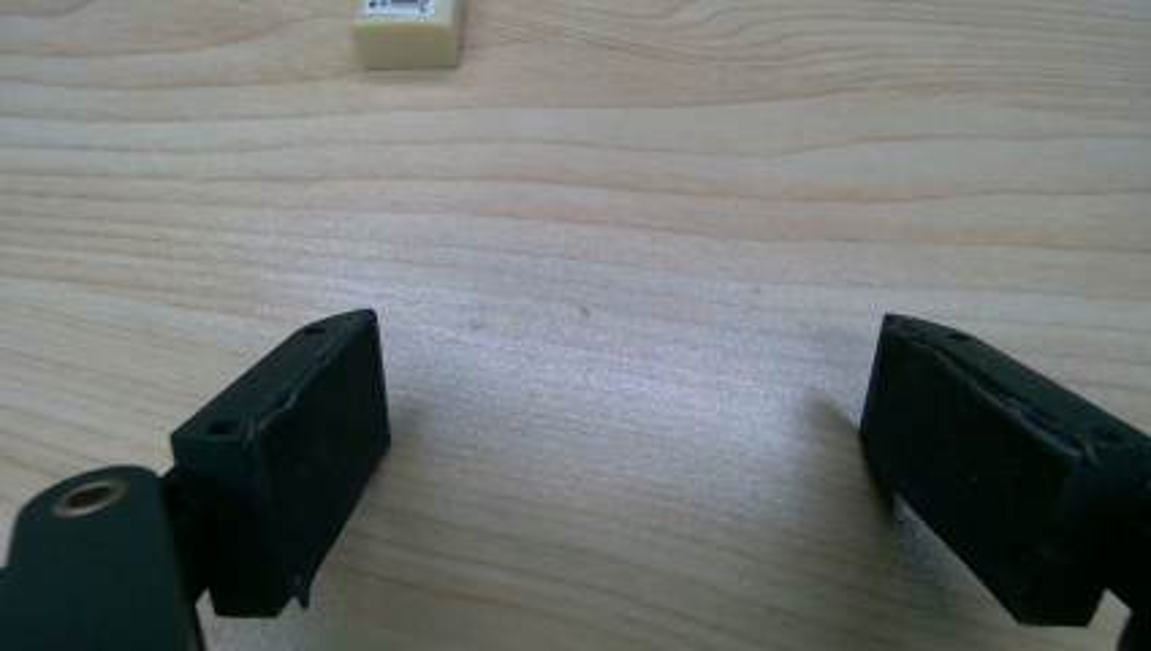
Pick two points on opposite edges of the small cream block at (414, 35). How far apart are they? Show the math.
Real size ≈ 2.4 cm
Opposite edges: (354, 35), (460, 35)
Size in the image = 460 − 354 = 106 px
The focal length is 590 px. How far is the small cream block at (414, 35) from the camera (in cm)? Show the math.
Depth = focal length × real size ÷ size in the image = 590 × 2.4 ÷ 106 = 13.4 cm
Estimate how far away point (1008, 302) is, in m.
0.113
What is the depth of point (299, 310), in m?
0.111
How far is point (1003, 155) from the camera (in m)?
0.129
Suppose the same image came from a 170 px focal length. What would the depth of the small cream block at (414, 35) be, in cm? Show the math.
Depth = focal length × real size ÷ size in the image = 170 × 2.4 ÷ 106 = 3.8 cm
